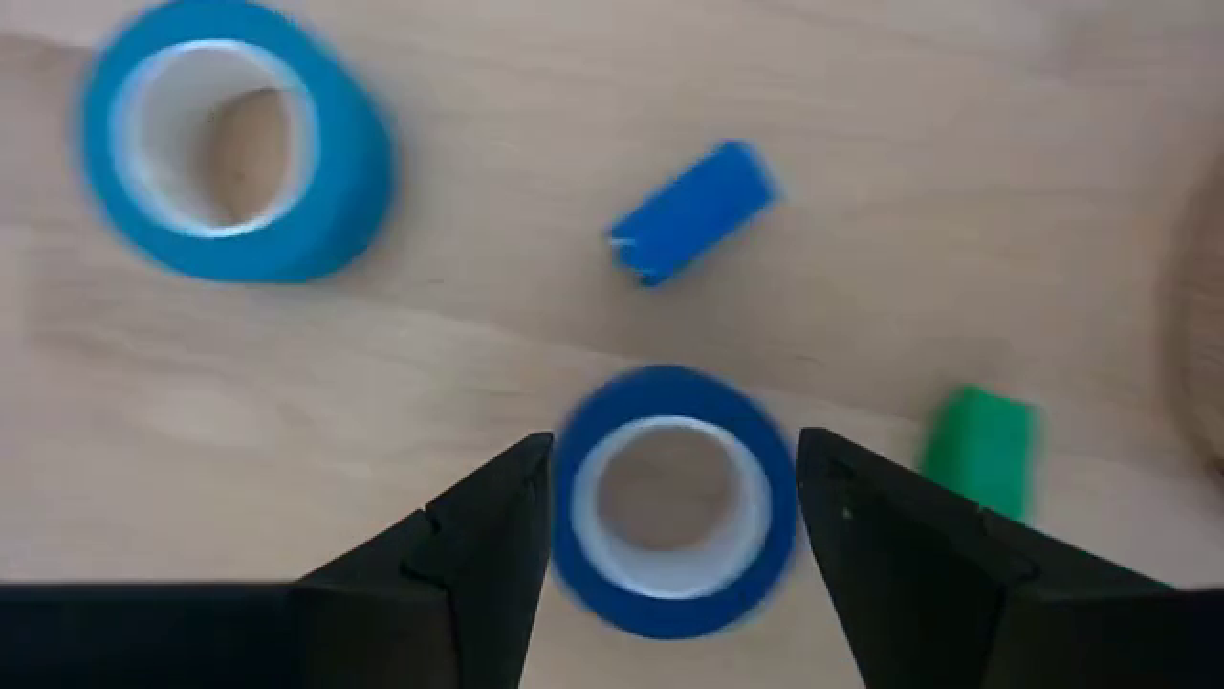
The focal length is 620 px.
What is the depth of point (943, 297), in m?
0.16
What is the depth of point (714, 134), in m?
0.16
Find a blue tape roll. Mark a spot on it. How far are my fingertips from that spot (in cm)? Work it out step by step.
Where the fingertips would meet: at (673, 455), depth: about 10.9 cm
Blue tape roll: at (656, 391), depth: about 14.2 cm
Forward = object depth - fingertip depth = 14.2 - 10.9 = 3.3 cm
Right of the fingertips: about -0.1 cm
Down from the fingertips: about -0.9 cm
Total distance = sqrt(forward^2 + right^2 + down^2) = sqrt(3.3^2 + (-0.1)^2 + (-0.9)^2) = 3.4 cm
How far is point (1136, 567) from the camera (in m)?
0.17
